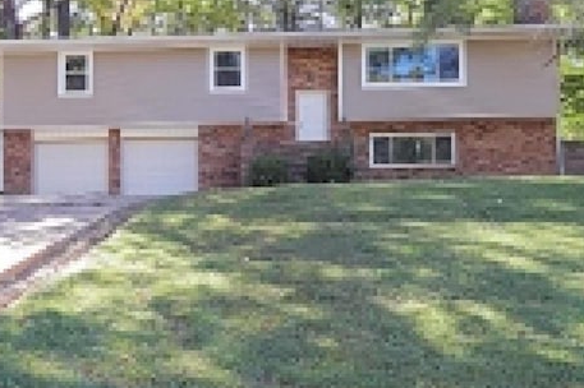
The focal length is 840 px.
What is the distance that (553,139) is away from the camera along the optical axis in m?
20.4

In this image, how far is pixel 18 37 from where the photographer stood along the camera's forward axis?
29757 mm

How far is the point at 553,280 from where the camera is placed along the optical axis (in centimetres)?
715

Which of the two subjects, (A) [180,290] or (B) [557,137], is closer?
(A) [180,290]

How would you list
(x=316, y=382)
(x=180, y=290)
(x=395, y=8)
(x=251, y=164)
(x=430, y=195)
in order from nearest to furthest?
(x=316, y=382) → (x=180, y=290) → (x=430, y=195) → (x=251, y=164) → (x=395, y=8)

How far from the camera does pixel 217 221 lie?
11239 millimetres

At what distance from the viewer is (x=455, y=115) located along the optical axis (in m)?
20.3

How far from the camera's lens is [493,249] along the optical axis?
8.55 metres

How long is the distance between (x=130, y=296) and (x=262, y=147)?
553 inches

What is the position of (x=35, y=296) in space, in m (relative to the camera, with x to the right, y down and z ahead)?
(-2.17, 0.87, 7.02)

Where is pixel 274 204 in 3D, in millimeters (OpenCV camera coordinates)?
(-264, 161, 12357)

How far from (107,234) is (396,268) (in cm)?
505

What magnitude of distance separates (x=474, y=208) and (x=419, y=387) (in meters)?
7.18

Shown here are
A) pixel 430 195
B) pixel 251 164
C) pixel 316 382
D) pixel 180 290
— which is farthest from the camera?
pixel 251 164

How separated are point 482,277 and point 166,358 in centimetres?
315

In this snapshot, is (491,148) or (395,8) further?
(395,8)

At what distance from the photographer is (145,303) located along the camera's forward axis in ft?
21.8

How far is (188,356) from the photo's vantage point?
531 cm

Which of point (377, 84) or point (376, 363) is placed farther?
point (377, 84)

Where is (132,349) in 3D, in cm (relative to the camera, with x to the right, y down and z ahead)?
(-105, 102, 546)

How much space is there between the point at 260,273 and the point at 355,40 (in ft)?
45.2

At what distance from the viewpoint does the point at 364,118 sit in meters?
20.5

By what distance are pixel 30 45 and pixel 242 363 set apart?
57.5ft
